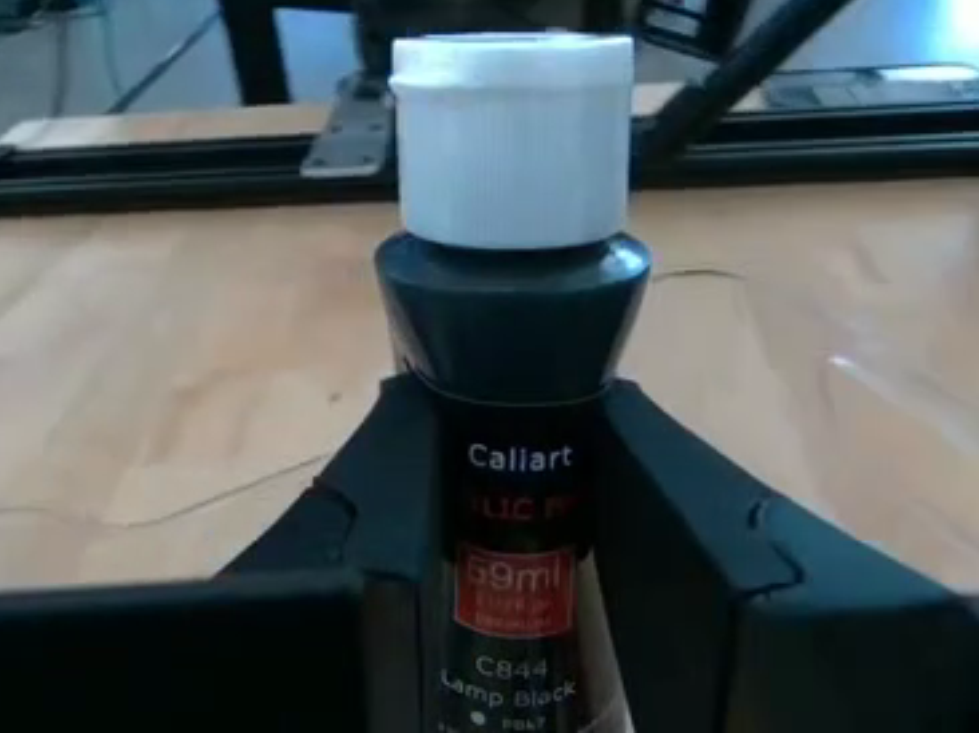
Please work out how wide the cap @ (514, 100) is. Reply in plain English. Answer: A gripper closing on the cap @ (514, 100) needs an opening of about 0.9 in.
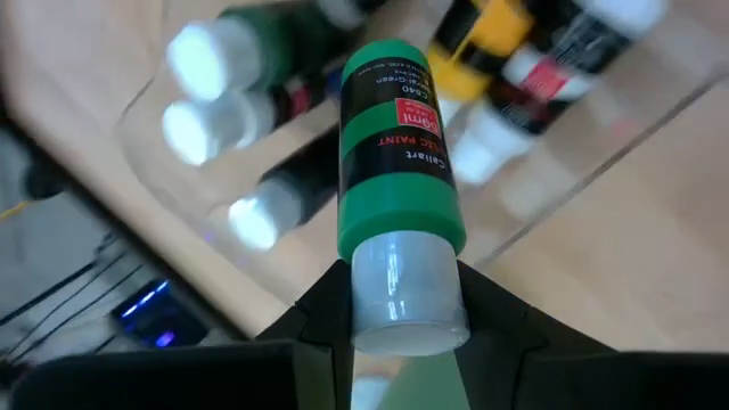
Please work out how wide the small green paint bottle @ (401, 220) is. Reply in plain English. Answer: A gripper closing on the small green paint bottle @ (401, 220) needs an opening of about 1.2 in.
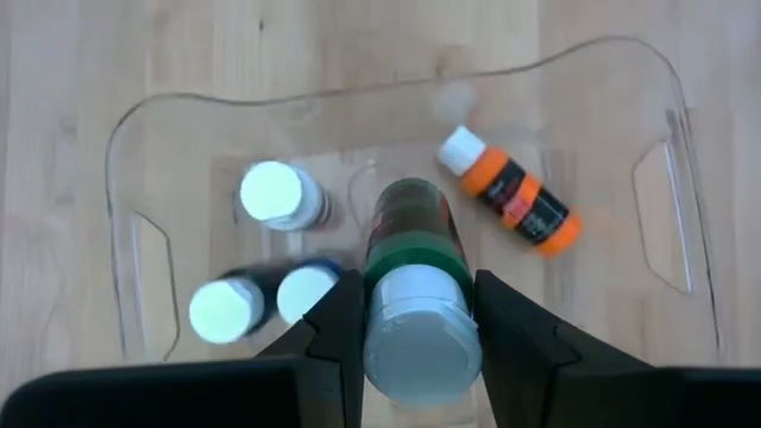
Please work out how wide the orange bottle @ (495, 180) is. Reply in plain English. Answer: A gripper closing on the orange bottle @ (495, 180) needs an opening of about 1.2 in.
